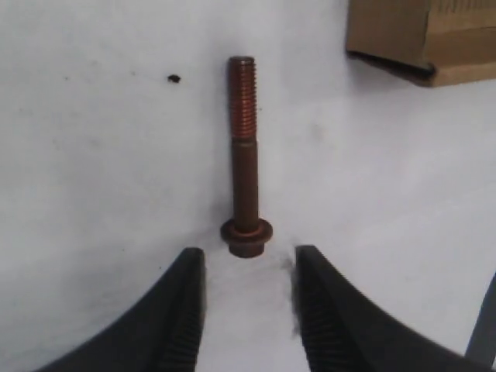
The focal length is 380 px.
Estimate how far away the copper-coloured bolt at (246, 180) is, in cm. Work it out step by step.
Real size ≈ 7.4 cm
Edge pixels: (246, 56), (246, 257)
Apparent size = 257 − 56 = 201 px
Distance from the camera = focal length × real size / apparent size = 380 × 7.4 / 201 = 14.0 cm
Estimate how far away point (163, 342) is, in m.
0.070
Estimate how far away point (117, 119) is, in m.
0.122
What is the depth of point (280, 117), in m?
0.148
